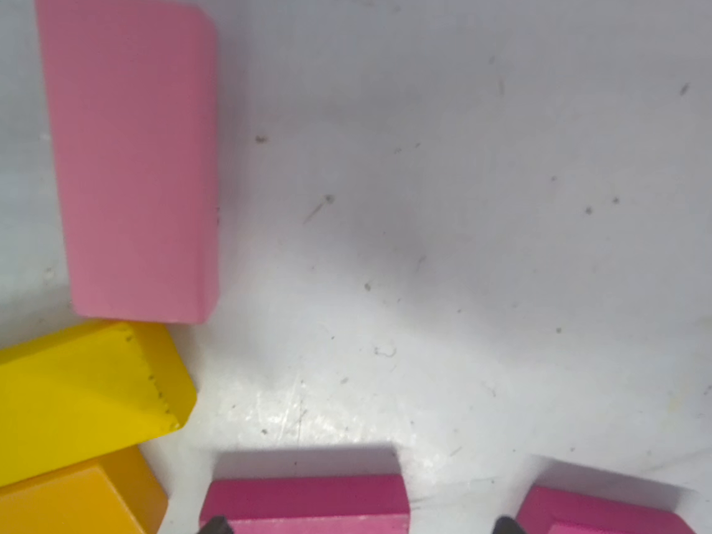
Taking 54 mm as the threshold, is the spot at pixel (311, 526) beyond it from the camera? Yes.
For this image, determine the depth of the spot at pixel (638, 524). 129 mm.
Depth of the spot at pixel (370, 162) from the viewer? 103 mm.
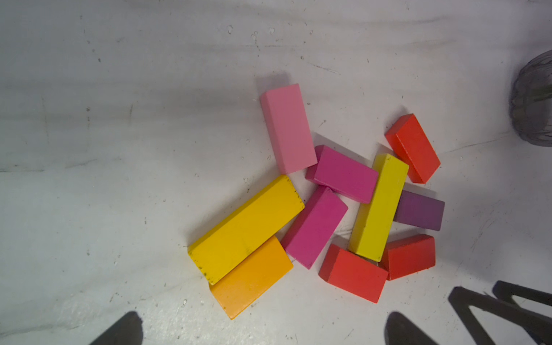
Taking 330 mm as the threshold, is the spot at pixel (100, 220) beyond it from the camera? No.
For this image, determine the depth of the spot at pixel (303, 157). 191 mm.
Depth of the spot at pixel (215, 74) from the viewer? 181 mm.
